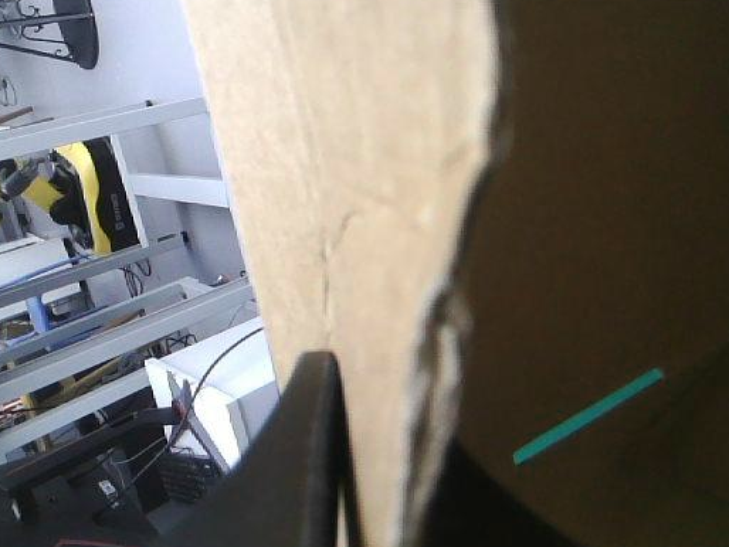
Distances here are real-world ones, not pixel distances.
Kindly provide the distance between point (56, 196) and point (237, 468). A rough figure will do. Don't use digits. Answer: Four hundred twenty-four centimetres
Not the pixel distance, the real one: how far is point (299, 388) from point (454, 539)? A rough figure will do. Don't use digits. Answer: Four centimetres
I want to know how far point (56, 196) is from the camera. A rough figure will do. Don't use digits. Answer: Three hundred ninety-three centimetres
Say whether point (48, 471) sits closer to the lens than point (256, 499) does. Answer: No
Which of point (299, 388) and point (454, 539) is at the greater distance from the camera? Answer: Point (299, 388)
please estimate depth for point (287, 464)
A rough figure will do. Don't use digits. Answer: Eight centimetres
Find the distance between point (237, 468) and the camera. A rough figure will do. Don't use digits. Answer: Eight centimetres
